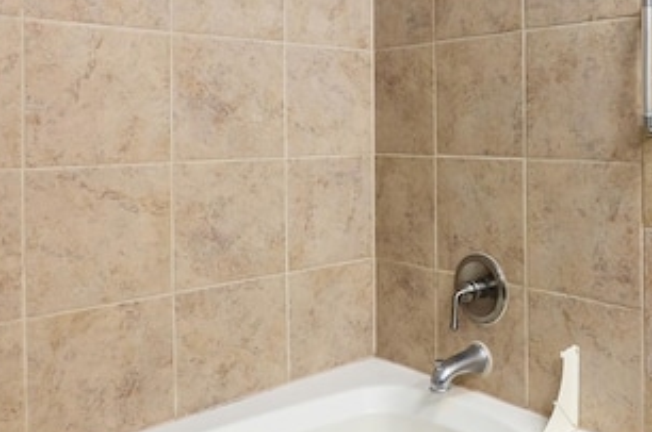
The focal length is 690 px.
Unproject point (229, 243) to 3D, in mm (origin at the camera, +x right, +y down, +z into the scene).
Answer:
(-199, 54, 1557)

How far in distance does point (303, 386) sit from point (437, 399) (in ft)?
1.05

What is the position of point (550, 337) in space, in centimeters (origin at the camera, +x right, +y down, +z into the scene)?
(45, 24, 137)

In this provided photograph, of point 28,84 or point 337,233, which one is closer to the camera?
point 28,84

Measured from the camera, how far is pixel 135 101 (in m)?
1.41

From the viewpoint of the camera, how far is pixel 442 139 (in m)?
1.55

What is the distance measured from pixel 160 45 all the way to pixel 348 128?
1.63ft

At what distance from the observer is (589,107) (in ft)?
4.05

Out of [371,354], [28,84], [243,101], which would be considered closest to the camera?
[28,84]

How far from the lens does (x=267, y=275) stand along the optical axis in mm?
1622

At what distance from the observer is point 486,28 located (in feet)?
4.62

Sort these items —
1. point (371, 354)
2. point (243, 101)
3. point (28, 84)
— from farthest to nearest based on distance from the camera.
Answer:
point (371, 354) > point (243, 101) > point (28, 84)

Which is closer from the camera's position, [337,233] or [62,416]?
[62,416]

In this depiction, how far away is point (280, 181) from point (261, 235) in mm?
126

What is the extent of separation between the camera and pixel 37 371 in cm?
138

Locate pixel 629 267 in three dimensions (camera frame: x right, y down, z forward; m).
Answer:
(0.55, 0.10, 1.21)

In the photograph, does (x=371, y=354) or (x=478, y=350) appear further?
(x=371, y=354)

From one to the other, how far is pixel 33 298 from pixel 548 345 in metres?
0.96

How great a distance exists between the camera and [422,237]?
1643 millimetres

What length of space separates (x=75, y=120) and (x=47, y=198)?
0.15m

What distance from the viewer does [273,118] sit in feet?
5.20

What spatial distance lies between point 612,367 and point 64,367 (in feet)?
3.31

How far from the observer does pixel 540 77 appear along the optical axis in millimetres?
1312
